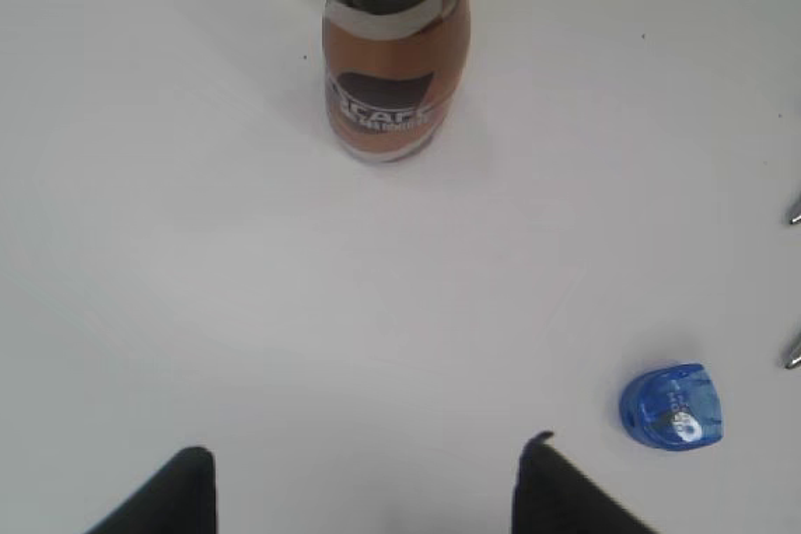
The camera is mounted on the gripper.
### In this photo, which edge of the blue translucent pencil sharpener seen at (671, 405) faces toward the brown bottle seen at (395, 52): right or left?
Left.

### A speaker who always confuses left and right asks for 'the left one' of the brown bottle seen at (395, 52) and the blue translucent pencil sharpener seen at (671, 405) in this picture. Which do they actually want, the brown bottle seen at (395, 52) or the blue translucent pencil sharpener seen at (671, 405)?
The blue translucent pencil sharpener.

